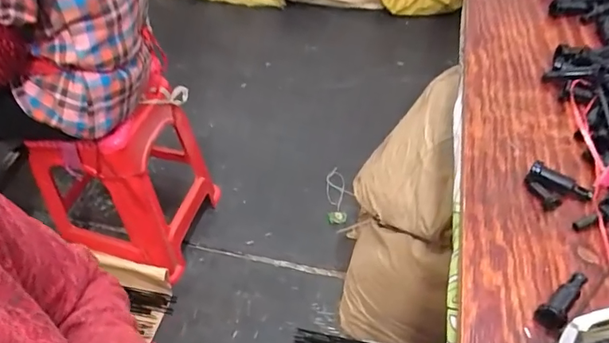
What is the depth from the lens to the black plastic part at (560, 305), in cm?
42.5
